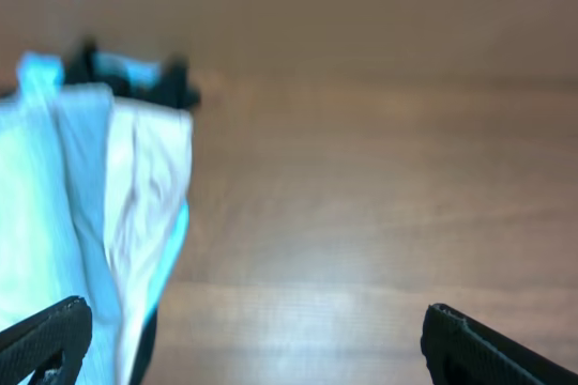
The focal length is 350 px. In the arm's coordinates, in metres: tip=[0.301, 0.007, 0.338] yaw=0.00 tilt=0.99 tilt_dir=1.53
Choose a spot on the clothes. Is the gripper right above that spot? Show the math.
Clothes: pixel (44, 214)
Going straight down, the gripper lands at: (240, 377)
Gap right in the image: about -0.231 m
Gap up in the image: about 0.160 m
Image right, in the arm's axes = (cos(yaw), sin(yaw)) = (cos(0.00), sin(0.00)) = (1.000, 0.000)
Image up, in the arm's axes = (-sin(yaw), cos(yaw)) = (0.000, 1.000)
Move = gap right * image right + gap up * image up = -0.231 * (1.000, 0.000) + 0.160 * (0.000, 1.000) = (-0.231, 0.160) m
New position = tip + move = (0.301, 0.007) + (-0.231, 0.160) = (0.070, 0.167) m
Distance to move = sqrt((-0.231)^2 + 0.160^2) = 0.281 m
Lined up (within 0.02 m)? 0.281 >= 0.02, so no
